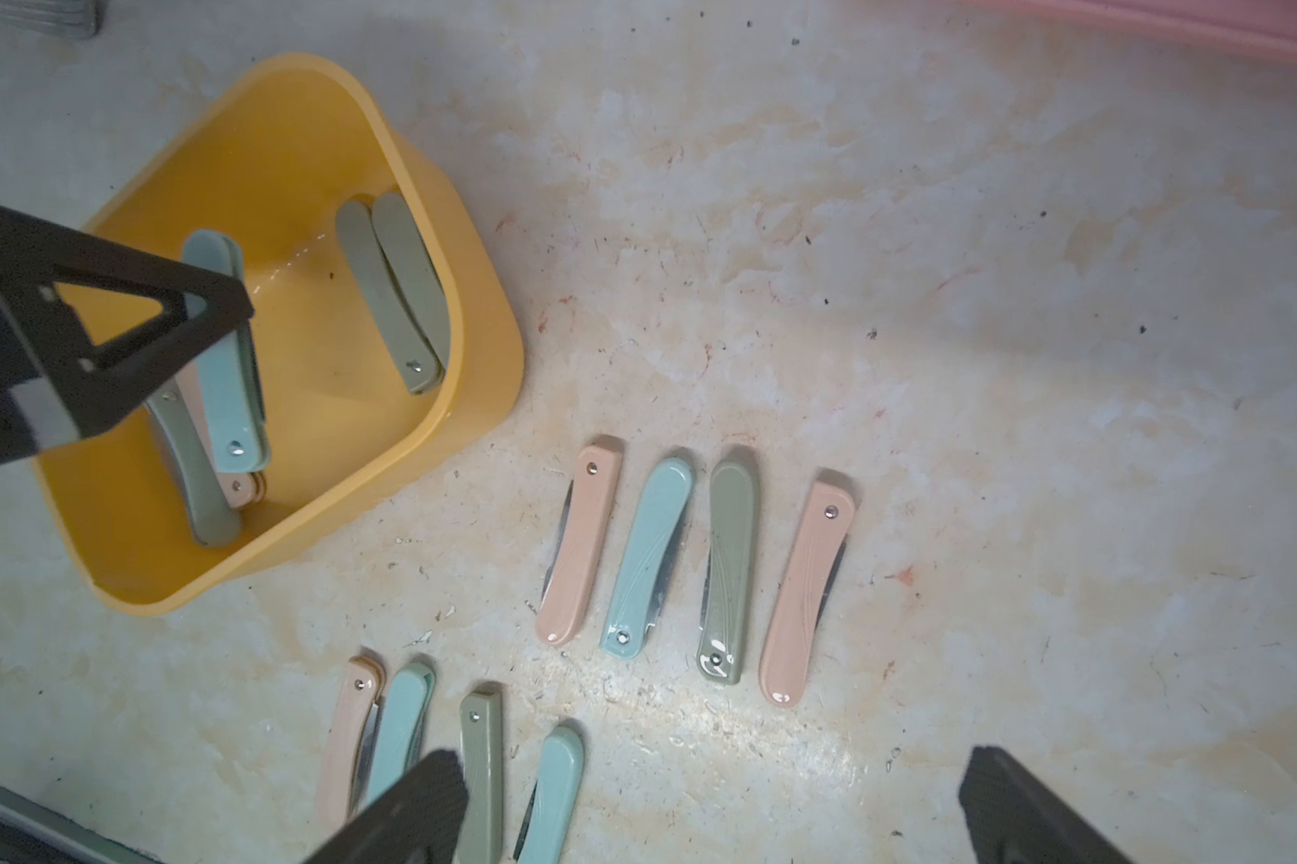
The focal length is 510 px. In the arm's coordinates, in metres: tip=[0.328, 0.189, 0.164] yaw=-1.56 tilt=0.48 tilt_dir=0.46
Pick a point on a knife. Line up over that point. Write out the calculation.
Knife: pixel (828, 516)
Where the gripper would land: (792, 571)
Offset right in the picture ≈ 0.016 m
Offset up in the picture ≈ 0.024 m
Picture right, in the arm's axes = (cos(yaw), sin(yaw)) = (cos(-1.56), sin(-1.56)) = (0.011, -1.000)
Picture up, in the arm's axes = (-sin(yaw), cos(yaw)) = (1.000, 0.011)
Move = offset right × picture right + offset up × picture up = 0.016 × (0.011, -1.000) + 0.024 × (1.000, 0.011) = (0.024, -0.016) m
Target = tip + move = (0.328, 0.189) + (0.024, -0.016) = (0.352, 0.173) m
Length of the move = √(0.024² + (-0.016)²) = 0.029 m
Lined up before the move (within 0.02 m)? 0.029 ≥ 0.02, so no
